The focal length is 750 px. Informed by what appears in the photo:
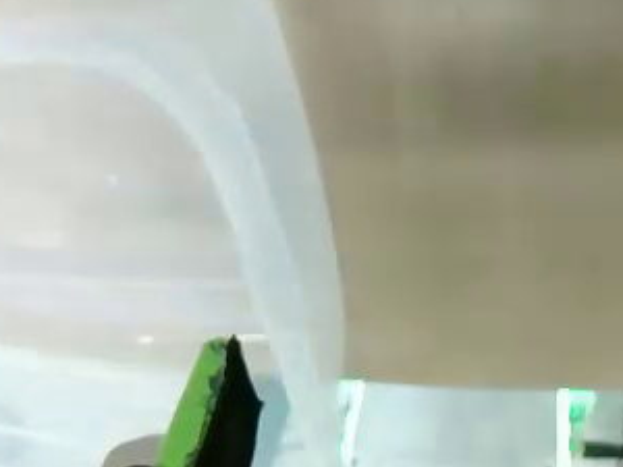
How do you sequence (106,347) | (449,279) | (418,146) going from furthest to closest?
1. (106,347)
2. (449,279)
3. (418,146)

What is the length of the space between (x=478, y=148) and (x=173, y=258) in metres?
0.142

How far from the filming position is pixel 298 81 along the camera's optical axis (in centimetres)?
25.8

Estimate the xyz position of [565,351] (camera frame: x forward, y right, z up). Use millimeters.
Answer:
(304, 106, -52)

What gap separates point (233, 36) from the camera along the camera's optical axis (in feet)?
0.806

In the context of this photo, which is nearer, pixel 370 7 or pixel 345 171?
pixel 370 7

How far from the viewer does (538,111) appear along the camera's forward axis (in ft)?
0.792

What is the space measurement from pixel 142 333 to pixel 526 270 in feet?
0.609

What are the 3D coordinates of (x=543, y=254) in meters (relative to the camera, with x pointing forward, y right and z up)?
(0.276, 0.087, -0.009)

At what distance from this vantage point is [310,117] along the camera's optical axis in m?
0.265

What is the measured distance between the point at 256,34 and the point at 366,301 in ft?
0.403

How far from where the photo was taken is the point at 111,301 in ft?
1.156

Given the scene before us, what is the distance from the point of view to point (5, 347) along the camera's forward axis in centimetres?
40.2

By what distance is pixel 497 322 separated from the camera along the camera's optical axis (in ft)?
0.993

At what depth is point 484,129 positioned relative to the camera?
0.823 feet

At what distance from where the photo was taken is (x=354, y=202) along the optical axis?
0.283 metres

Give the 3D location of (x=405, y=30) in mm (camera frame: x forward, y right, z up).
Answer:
(237, 30, 66)

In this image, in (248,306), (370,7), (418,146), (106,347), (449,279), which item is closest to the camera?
(370,7)

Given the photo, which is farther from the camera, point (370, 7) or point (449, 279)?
point (449, 279)

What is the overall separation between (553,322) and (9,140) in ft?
0.794

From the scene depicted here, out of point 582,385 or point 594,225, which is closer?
point 594,225

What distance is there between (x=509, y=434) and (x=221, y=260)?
22.0 cm

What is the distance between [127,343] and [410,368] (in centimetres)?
14.1
